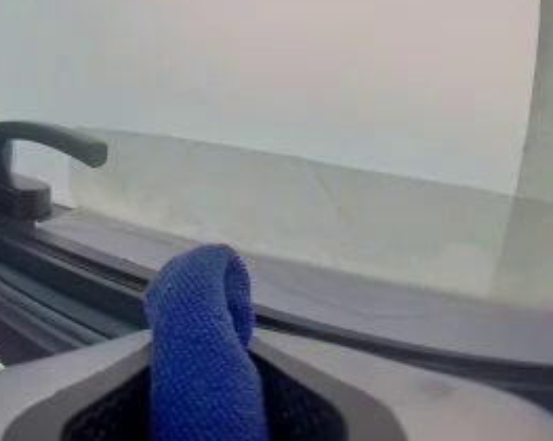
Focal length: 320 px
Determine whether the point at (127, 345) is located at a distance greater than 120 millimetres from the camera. no
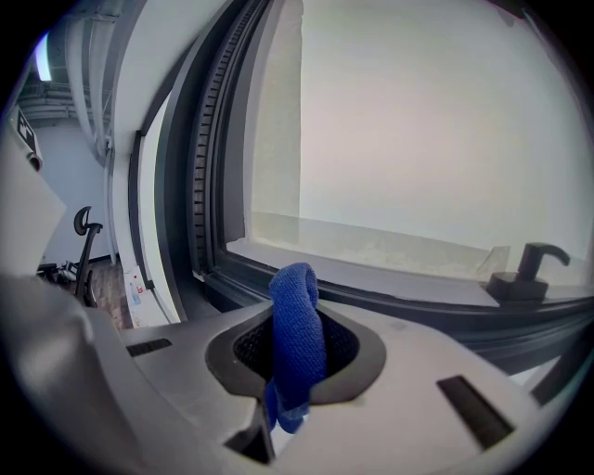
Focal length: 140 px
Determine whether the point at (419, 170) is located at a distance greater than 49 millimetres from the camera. yes
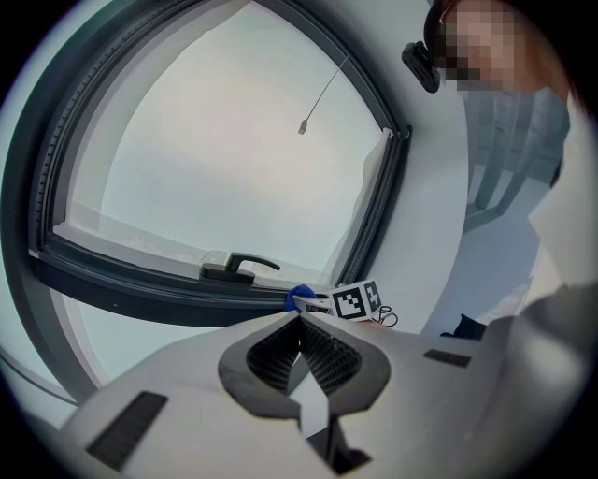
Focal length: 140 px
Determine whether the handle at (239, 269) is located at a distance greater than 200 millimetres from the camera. yes
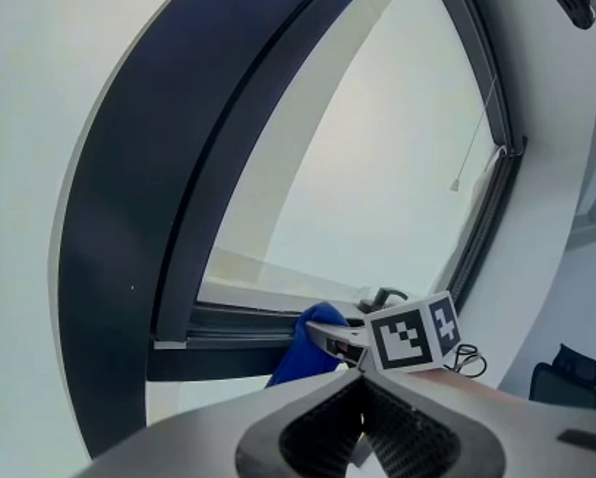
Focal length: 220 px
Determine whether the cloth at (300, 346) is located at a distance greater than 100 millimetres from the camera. yes
